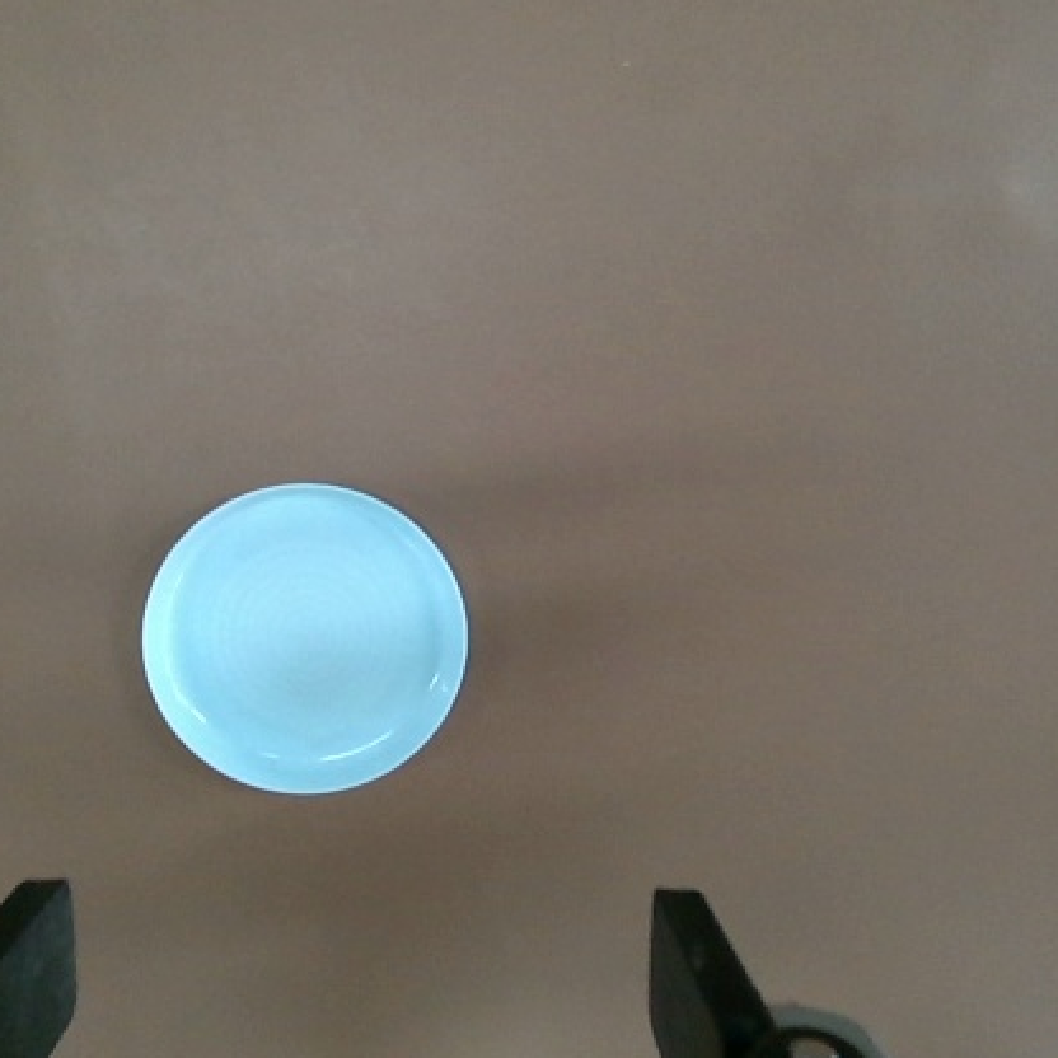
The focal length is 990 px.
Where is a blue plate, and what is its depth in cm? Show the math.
Position in the image: (303, 624)
Edges: (143, 638), (466, 638)
Apparent span = 466 − 143 = 323 px
Real span ≈ 18.4 cm
Distance = focal length × real span / apparent span = 990 × 18.4 / 323 = 56.4 cm
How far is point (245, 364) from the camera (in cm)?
54.8
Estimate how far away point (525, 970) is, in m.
0.640
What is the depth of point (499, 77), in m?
0.533
